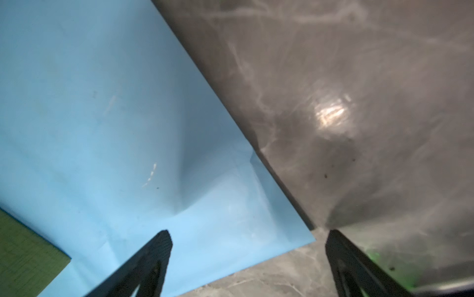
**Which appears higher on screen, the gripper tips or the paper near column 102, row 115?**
the paper near column 102, row 115

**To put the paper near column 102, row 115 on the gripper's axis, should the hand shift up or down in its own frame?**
up

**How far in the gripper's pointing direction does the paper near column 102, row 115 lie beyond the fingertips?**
~0.9 inches

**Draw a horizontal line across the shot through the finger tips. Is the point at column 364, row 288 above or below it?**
below

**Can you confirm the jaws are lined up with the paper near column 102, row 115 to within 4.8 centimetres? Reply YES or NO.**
NO

